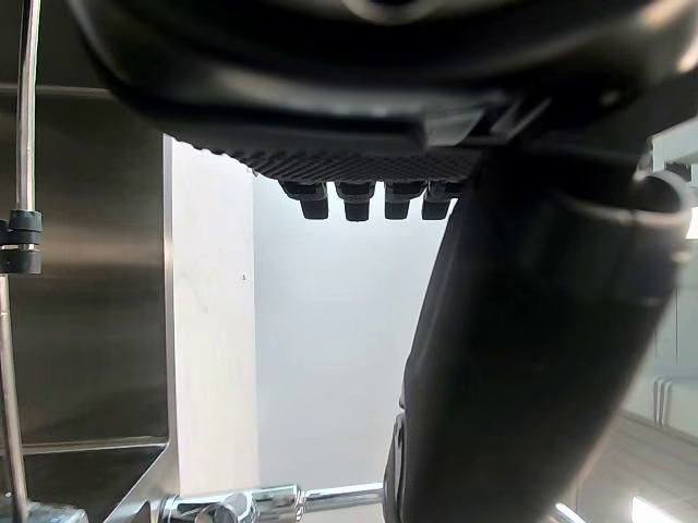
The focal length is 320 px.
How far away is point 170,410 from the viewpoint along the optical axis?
0.36m

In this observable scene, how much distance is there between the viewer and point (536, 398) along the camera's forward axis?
5.6 centimetres

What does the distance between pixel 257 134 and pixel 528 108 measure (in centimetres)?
4.0

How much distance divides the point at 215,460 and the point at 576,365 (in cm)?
65.6

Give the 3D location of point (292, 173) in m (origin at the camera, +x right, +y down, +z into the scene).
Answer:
(-0.017, -0.024, 0.076)

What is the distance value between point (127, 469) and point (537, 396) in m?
0.40

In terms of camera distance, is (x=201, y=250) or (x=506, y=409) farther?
(x=201, y=250)

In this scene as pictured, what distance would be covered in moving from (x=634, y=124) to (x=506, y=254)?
2.4 cm

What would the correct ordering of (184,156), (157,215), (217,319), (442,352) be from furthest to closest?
(217,319), (184,156), (157,215), (442,352)

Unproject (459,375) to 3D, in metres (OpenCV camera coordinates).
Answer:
(0.018, 0.018, 0.060)

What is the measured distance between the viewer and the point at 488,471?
0.210 ft

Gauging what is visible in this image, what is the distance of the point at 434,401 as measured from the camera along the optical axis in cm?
6.5

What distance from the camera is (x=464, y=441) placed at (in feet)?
0.21

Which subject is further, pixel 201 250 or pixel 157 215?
pixel 201 250

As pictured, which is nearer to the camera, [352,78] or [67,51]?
[352,78]

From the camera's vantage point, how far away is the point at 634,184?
1.85 inches

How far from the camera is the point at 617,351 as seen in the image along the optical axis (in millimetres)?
52

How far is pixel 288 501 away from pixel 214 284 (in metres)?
0.38

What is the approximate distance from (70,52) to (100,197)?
0.13m

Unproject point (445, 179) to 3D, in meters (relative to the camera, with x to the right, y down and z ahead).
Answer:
(0.019, -0.023, 0.076)

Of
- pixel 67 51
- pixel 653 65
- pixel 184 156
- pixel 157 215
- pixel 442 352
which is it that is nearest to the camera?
pixel 653 65

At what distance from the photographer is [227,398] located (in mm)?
624

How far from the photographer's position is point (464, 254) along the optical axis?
5.7cm
